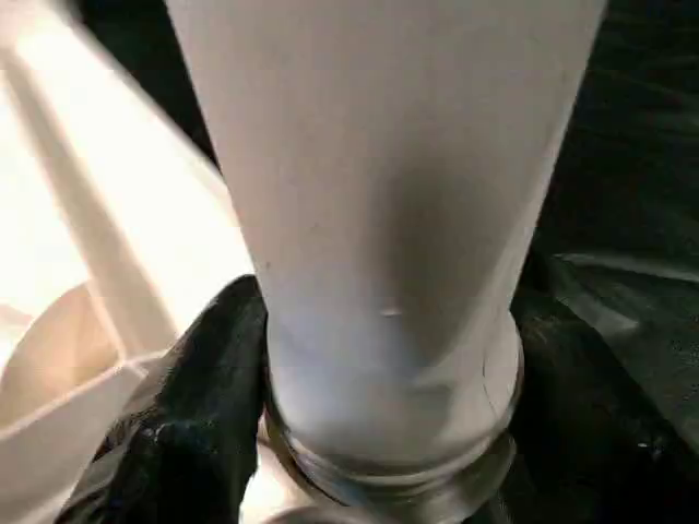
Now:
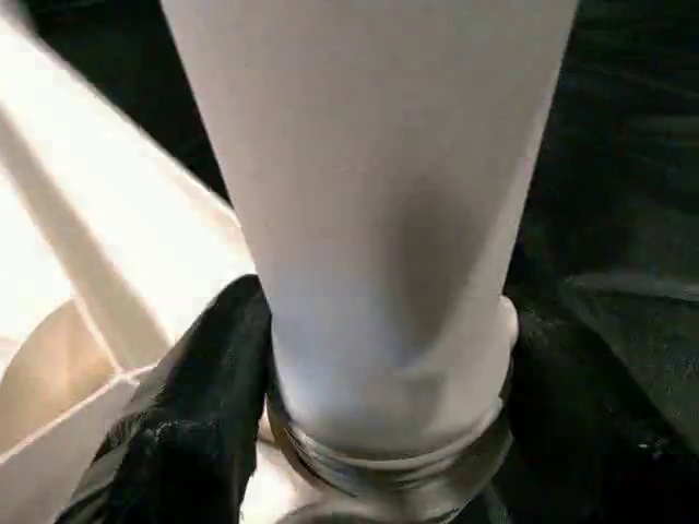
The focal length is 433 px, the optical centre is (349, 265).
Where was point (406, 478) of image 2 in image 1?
moved
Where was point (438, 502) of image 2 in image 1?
moved
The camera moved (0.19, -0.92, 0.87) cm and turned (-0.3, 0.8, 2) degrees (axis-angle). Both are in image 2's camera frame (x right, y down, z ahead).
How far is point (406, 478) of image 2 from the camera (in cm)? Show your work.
In image 1: it moved, so can't triangulate
Estimated depth ≈ 8.2 cm
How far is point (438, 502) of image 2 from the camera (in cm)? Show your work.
In image 1: it moved, so can't triangulate
Estimated depth ≈ 8.4 cm
